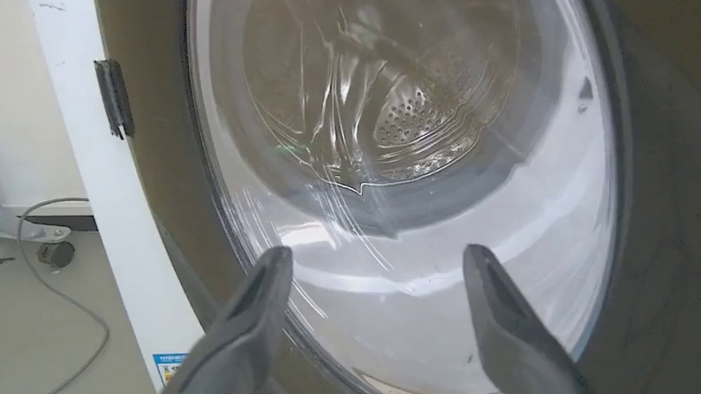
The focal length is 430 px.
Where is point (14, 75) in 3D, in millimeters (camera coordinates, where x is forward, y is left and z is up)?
(904, 665, 240)

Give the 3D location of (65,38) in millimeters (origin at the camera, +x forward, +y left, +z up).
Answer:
(376, 233, 130)

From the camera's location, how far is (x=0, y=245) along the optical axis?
101.3 cm

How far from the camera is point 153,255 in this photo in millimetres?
481

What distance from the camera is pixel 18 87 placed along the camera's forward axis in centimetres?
91.5

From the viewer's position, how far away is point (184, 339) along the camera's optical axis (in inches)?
21.23

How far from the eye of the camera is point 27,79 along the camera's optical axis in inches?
35.77

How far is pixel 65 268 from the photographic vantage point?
0.96 m

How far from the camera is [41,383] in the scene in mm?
688

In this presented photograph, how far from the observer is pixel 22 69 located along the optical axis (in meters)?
0.90

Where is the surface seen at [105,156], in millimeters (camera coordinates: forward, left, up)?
(424, 230, 37)

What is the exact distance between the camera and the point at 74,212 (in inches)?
41.14
